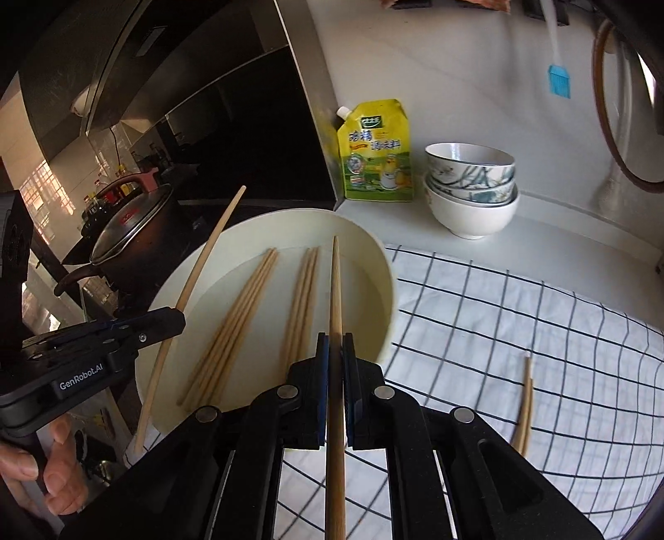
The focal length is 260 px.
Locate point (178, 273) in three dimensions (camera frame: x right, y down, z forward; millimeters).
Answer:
(-205, -12, 292)

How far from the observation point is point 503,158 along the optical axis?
0.244m

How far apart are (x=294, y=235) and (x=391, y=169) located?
19.5cm

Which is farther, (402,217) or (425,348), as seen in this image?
(402,217)

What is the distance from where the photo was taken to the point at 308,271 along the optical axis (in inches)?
11.85

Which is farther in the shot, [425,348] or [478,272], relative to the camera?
[478,272]

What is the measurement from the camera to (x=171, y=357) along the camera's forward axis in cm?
26.3

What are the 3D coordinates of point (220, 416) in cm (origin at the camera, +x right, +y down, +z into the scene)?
(-3.4, 4.0, 6.4)

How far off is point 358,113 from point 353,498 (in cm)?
49.6

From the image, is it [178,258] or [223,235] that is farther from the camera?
[178,258]

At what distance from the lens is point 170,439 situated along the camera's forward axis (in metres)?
0.051

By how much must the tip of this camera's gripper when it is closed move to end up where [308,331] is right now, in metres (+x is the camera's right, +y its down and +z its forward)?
(-0.026, 0.012, 0.119)

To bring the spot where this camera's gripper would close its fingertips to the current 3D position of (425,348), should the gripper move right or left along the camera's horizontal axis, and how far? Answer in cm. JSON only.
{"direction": "right", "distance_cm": 8.9}

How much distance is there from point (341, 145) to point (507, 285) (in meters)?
0.336

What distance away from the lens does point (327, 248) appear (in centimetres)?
31.8

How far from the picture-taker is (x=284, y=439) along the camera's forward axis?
0.211 feet

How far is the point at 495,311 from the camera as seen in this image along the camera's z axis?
0.232 m

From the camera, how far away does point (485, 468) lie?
0.042 m

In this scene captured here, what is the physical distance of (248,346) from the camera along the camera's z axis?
255 mm

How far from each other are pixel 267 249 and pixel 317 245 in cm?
7.6

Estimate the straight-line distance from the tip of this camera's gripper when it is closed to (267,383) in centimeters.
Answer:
12.6

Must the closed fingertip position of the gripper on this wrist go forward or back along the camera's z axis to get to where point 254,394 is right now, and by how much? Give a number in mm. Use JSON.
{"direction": "forward", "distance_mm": 87}

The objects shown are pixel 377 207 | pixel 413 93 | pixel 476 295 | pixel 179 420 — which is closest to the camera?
pixel 179 420

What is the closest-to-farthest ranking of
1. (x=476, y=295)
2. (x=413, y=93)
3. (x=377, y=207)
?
(x=476, y=295), (x=413, y=93), (x=377, y=207)

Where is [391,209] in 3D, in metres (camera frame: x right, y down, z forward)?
(0.096, -0.120, 0.401)

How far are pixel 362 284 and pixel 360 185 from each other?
8.81 inches

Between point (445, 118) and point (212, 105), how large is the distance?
1.379ft
